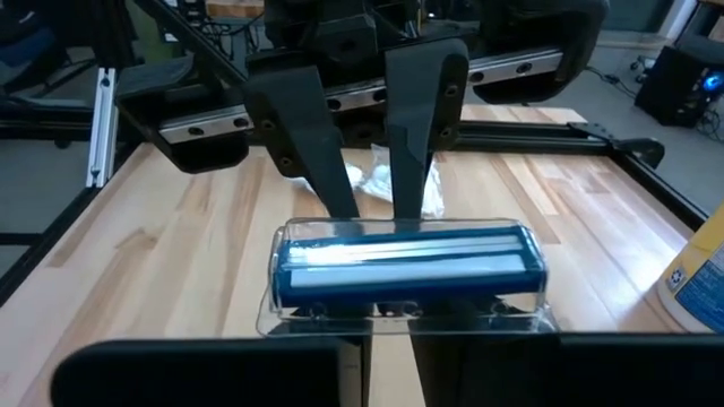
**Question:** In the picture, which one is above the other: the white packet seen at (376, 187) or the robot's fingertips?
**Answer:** the white packet seen at (376, 187)

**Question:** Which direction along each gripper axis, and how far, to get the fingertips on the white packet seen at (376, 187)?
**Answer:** right 0.8 cm; down 8.5 cm; forward 32.8 cm

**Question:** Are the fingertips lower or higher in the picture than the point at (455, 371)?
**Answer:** higher

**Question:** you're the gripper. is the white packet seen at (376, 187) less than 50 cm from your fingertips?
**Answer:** yes

